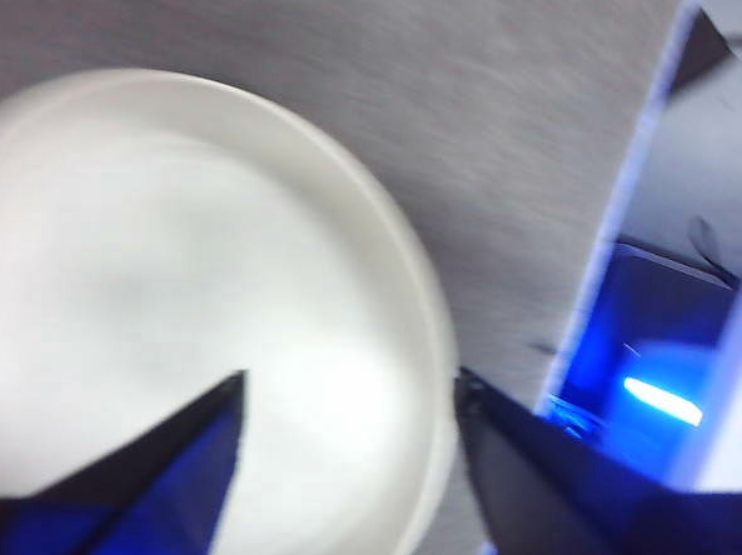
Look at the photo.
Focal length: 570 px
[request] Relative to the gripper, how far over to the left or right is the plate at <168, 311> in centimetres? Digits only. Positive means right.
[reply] -6.8
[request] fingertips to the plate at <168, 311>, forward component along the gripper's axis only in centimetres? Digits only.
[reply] 7.8
